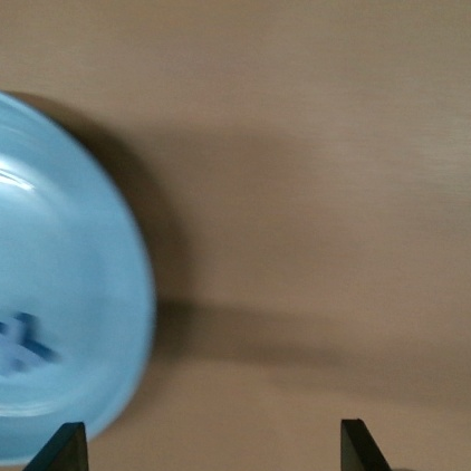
Input: How much left-right adjustment before the fingers are lined up with the blue cross in cm? Roughly is fine. Write numbers in words.
Output: eleven centimetres left
Input: How far across, left or right, is the blue plate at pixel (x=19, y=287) from the jaws in cm? Roughly is fine. Write numbers in words.
Output: eleven centimetres left
Input: In this picture, how far from the camera is the blue plate in cm? Roughly is fine. Write numbers in words.
Output: twenty-three centimetres
Input: Gripper vs the blue plate in the camera picture: move up or move down to point straight at it?
Output: up
Input: Robot, how far forward along the approach axis is the blue cross from your fingertips in cm? Roughly is fine. Write numbers in words.
Output: seven centimetres
